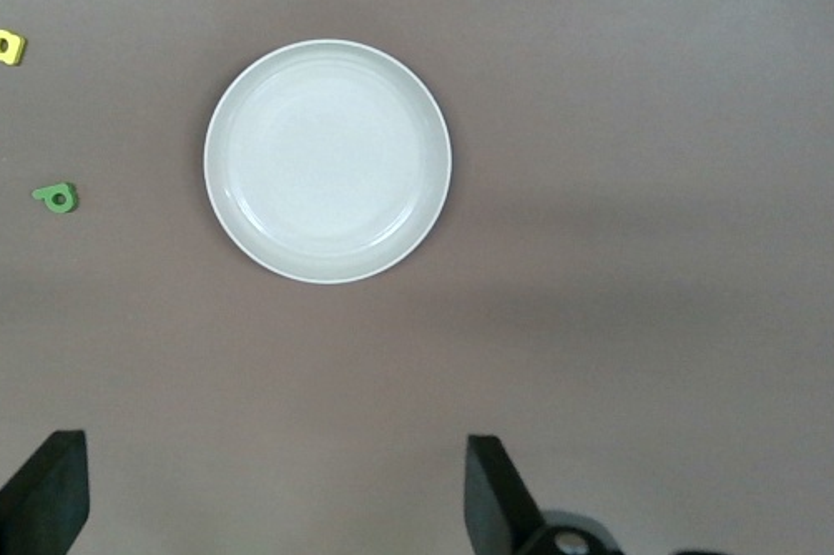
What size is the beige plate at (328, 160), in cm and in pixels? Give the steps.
True size ≈ 19.9 cm
Edge pixels: (203, 162), (451, 162)
Size in the image = 451 − 203 = 248 px
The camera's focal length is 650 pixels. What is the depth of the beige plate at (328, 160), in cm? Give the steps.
Depth = focal length × true size / size in the image = 650 × 19.9 / 248 = 52.2 cm
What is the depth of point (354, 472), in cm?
61.6
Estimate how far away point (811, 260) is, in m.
0.561
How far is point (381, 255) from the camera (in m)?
0.546
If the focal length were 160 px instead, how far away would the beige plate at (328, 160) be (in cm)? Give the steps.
Depth = focal length × true size / size in the image = 160 × 19.9 / 248 = 12.8 cm
